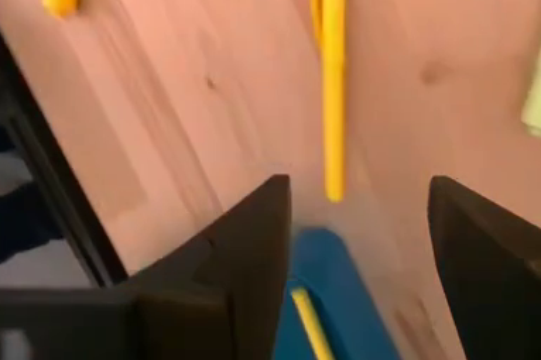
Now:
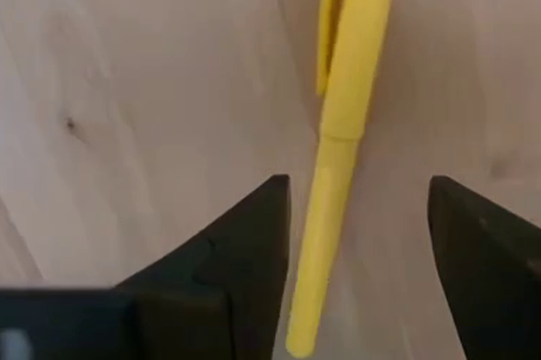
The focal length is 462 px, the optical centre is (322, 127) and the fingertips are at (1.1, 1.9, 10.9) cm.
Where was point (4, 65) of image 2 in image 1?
[181, 59]
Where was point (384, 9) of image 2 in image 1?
out of view
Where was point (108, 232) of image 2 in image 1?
[231, 143]
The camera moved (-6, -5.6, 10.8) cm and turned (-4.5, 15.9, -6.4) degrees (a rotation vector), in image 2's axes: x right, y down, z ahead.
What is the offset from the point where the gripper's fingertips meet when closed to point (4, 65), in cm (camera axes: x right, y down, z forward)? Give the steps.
Match in image 1: (181, 59)
Lens distortion: small
With the camera's turn undone = (181, 59) rotated by (4.5, -15.9, 6.4) degrees = (32, -17)
Parallax in y = -17 − 65 = -82 px
Pixels from centre = -17 − 127 = -144 px
Depth = (focal length × move down − pixels from centre × move ahead) / parallax = (462 × (-5.6) − (-144) × 10.8) / (-82) = (-2587.2 − (-1555.2)) / (-82) = -1032 / (-82) = 12.6 cm
Right of the camera = (x − centre x) × depth / focal length = (4 − 322) × 12.6 / 462 = -8.7 cm
Down from the camera = (y − centre y) × depth / focal length = (65 − 127) × 12.6 / 462 = -1.7 cm
Offset = (right, down, depth) − fingertips = (-8.7, -1.7, 12.6) − (1.1, 1.9, 10.9) = (-9.8, -3.6, 1.7) cm
Would closing now pinch that exact spot? no
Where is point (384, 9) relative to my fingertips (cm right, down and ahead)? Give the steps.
Match in image 1: out of view, so can't triangulate
Depth ≈ 11.3 cm
Right of the camera = (x − centre x) × depth / focal length = (384 − 322) × 11.3 / 462 = 1.5 cm
Down from the camera = (y − centre y) × depth / focal length = (9 − 127) × 11.3 / 462 = -2.9 cm
Offset = (right, down, depth) − fingertips = (1.5, -2.9, 11.3) − (1.1, 1.9, 10.9) = (0.4, -4.8, 0.4) cm
Would closing now pinch that exact spot? no
